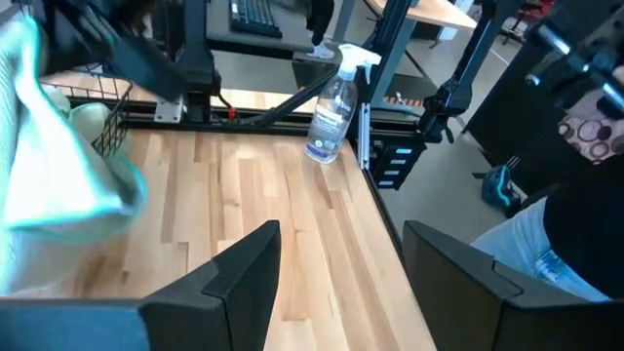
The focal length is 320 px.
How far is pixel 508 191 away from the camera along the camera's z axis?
205.7cm

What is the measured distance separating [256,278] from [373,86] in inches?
24.36

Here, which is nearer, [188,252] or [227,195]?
[188,252]

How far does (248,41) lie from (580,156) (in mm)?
2124

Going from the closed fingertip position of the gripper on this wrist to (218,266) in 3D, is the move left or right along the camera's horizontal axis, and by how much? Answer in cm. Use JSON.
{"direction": "left", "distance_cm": 3.2}

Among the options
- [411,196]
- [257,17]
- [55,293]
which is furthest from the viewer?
[411,196]

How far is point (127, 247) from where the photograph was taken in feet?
1.553

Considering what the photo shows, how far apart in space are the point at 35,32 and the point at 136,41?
87 millimetres

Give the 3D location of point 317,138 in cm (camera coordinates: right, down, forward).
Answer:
(0.6, -8.6, 68.4)

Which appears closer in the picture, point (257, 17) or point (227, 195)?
point (227, 195)

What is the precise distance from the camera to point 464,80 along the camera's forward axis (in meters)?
0.736

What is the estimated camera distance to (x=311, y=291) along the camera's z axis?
0.493 metres

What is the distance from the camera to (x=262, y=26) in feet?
3.144

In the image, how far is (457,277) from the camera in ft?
0.240

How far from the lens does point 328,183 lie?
67.5 cm

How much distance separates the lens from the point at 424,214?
1.944 meters

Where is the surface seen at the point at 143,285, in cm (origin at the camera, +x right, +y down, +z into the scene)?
(-24.0, 15.0, 44.1)

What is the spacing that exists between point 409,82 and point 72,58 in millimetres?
3235

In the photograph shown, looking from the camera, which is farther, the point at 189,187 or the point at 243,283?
the point at 189,187

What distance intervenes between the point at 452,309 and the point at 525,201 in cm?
235.4

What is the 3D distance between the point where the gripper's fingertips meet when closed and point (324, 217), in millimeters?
500

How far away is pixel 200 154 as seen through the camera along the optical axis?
0.649 metres

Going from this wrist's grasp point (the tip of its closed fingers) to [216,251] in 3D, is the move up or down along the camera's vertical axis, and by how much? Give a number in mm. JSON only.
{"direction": "down", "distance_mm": 96}

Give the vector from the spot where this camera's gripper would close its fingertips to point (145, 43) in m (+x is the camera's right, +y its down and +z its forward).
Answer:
(-0.136, -0.120, 0.124)

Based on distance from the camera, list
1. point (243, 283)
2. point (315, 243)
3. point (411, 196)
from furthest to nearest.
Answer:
point (411, 196), point (315, 243), point (243, 283)

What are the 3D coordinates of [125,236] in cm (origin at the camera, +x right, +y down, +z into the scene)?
(-29.2, 8.9, 48.4)

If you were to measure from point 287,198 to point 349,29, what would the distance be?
3277mm
